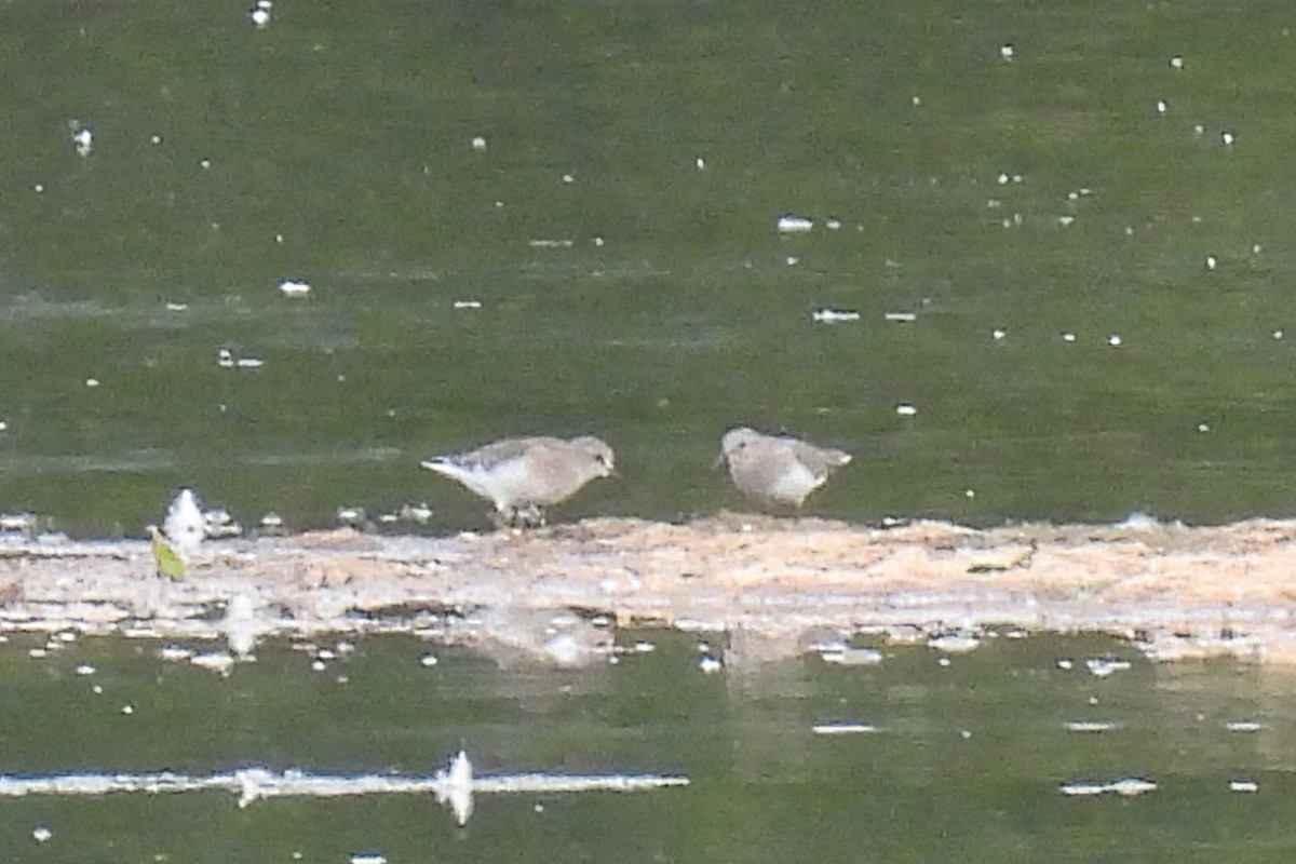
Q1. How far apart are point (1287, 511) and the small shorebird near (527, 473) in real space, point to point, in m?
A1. approximately 0.56 m

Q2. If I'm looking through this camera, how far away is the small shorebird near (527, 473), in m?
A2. approximately 2.45 m

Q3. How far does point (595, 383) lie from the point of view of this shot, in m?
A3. approximately 2.55 m

